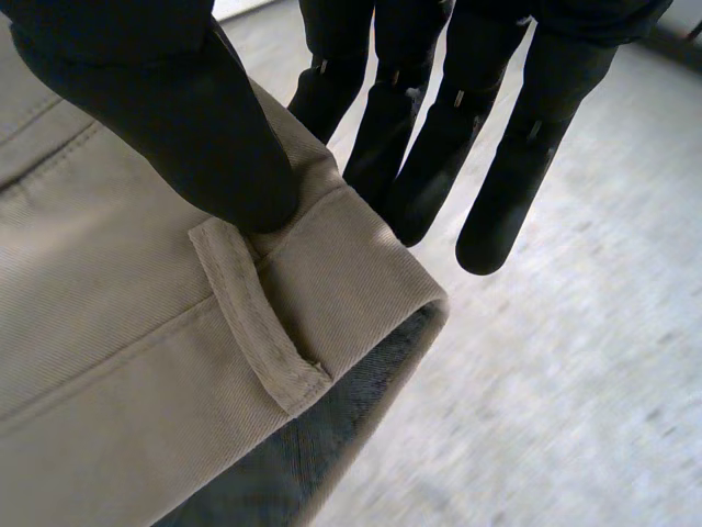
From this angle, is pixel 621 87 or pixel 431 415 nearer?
pixel 431 415

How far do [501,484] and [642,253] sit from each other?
432mm

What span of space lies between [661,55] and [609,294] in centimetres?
67.8

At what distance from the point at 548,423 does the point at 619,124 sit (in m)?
0.608

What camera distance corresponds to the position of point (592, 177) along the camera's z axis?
74.1 centimetres

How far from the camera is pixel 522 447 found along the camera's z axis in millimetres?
504

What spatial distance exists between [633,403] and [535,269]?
0.692 feet

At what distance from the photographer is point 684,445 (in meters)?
0.521

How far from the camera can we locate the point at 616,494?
48.7cm

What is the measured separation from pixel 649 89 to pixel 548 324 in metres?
0.630

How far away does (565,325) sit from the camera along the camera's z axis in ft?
1.957

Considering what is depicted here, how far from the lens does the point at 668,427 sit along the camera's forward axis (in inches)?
20.90

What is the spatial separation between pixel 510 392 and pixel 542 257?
0.223 meters

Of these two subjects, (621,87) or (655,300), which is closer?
(655,300)

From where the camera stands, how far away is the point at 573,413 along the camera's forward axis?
53.2 centimetres

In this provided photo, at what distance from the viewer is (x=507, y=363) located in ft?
1.829

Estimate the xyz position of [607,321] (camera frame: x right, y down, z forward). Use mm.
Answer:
(366, 86, 603)

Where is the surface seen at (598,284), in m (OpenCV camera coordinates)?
(0.370, 0.037, 0.633)

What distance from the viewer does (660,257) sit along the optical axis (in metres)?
0.667

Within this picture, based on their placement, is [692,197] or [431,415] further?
[692,197]

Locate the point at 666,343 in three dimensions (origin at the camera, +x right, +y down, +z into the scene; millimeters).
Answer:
(442, 115, 593)
